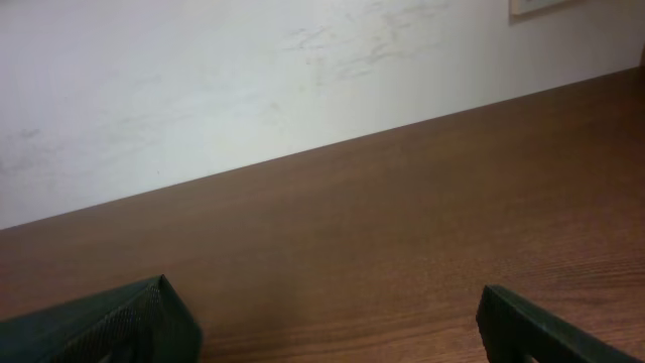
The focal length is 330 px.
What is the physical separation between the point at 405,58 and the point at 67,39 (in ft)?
1.849

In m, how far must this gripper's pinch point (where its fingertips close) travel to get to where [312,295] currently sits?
0.239

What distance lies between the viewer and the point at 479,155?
457 mm

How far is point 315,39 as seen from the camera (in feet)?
1.771

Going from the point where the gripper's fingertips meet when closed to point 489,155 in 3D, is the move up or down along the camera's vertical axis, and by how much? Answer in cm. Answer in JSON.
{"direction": "up", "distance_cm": 6.9}

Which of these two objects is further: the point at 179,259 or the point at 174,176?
the point at 174,176

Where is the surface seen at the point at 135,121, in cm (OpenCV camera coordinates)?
(-33.9, -10.8, 59.9)

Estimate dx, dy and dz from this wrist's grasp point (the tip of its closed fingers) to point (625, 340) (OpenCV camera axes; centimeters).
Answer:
(20.5, 7.2, 12.3)

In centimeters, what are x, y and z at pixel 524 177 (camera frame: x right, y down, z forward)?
(24.6, -0.3, 38.9)

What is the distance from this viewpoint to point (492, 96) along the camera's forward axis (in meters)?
0.591

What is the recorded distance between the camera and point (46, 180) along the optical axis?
2.141 feet

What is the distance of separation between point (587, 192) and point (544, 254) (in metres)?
0.111

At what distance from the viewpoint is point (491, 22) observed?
1.743 feet

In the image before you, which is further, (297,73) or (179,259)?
(297,73)

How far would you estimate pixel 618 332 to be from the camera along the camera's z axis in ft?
0.733

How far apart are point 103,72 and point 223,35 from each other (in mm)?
221

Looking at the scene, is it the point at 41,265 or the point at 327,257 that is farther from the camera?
the point at 41,265

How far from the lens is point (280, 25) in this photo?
0.529m

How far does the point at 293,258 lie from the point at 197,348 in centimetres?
13.1

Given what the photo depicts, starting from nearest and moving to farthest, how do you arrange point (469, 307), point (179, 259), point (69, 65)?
1. point (469, 307)
2. point (179, 259)
3. point (69, 65)

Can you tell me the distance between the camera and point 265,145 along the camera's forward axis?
2.062ft

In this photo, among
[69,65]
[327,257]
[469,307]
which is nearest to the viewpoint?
[469,307]

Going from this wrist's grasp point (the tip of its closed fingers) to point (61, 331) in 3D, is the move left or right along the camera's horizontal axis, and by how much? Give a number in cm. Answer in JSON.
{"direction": "left", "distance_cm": 5.1}

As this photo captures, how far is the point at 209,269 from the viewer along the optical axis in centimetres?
39.7

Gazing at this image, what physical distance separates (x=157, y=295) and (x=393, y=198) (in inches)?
14.19

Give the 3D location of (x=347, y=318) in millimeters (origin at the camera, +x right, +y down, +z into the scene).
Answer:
(24, 122, 288)

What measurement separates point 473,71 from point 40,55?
73.7 centimetres
